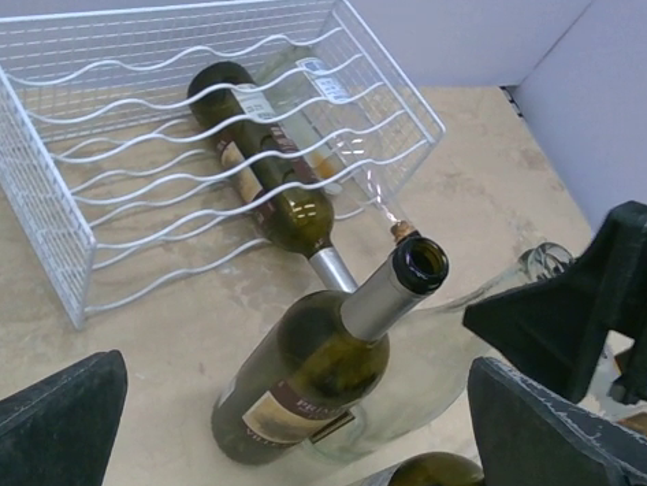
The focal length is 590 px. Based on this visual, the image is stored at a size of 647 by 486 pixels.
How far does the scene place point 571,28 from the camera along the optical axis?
925mm

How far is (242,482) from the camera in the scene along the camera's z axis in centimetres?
48.1

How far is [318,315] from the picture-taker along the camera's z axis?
1.144 feet

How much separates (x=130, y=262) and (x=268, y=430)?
226 millimetres

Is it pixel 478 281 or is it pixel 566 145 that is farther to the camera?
pixel 566 145

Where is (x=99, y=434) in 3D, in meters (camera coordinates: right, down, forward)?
(-0.049, 0.042, 0.127)

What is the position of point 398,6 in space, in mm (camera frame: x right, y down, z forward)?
(93, -291, 737)

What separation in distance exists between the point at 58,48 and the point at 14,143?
92 millimetres

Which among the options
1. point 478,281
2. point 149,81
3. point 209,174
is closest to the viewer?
point 149,81

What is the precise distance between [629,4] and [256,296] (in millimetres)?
688

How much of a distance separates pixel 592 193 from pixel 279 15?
22.94 inches

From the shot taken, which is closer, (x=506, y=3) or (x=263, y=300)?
(x=263, y=300)

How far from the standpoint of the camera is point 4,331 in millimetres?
468

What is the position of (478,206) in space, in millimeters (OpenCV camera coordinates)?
(207, -49, 792)

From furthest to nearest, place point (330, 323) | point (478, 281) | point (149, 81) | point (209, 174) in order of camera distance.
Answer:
point (478, 281), point (209, 174), point (149, 81), point (330, 323)

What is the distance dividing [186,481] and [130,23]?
0.381 meters

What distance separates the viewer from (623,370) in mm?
276

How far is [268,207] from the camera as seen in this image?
0.572 metres

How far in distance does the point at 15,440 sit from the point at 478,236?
715 mm

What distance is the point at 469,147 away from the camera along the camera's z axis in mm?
855

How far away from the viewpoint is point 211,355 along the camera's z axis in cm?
52.9

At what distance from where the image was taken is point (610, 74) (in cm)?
87.8

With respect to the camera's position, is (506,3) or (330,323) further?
(506,3)
